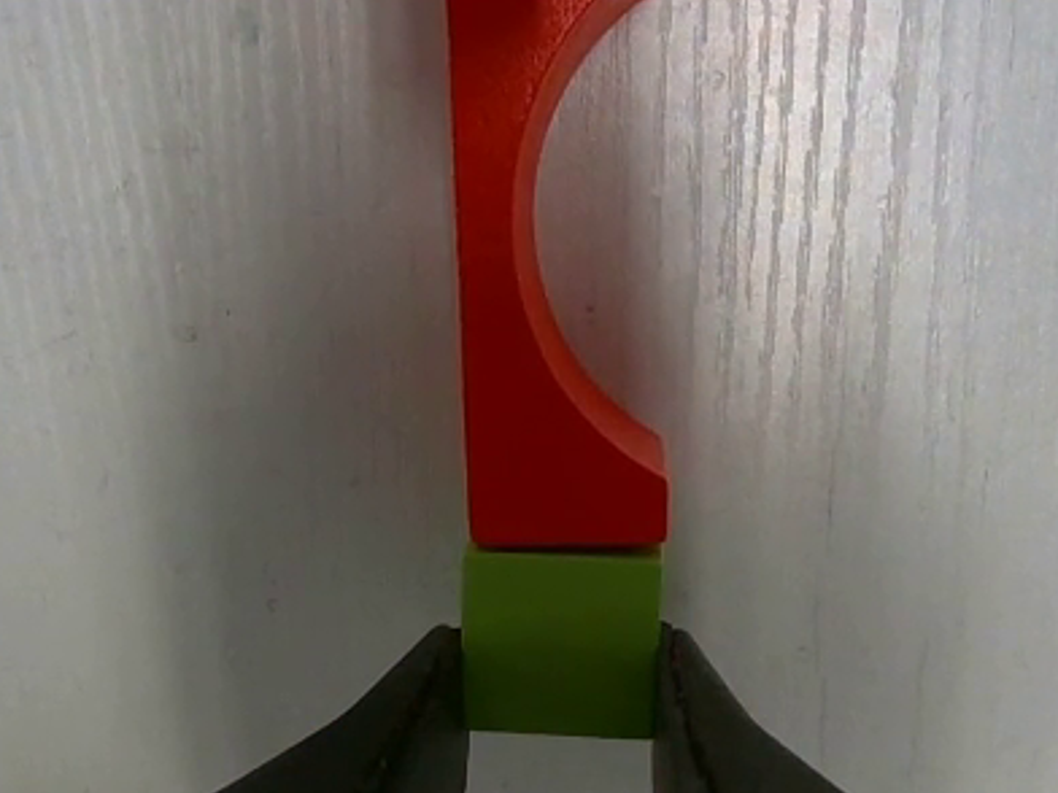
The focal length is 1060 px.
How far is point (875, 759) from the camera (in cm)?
16.7
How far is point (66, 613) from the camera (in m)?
0.161
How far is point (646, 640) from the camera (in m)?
0.134
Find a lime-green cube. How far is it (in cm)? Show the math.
Location: (562, 627)
Endpoints: (462, 640), (656, 643)
Apparent size = √((656 − 462)² + (643 − 640)²) = 194 px
True size ≈ 2.5 cm
Distance = focal length × true size / apparent size = 1060 × 2.5 / 194 = 13.7 cm
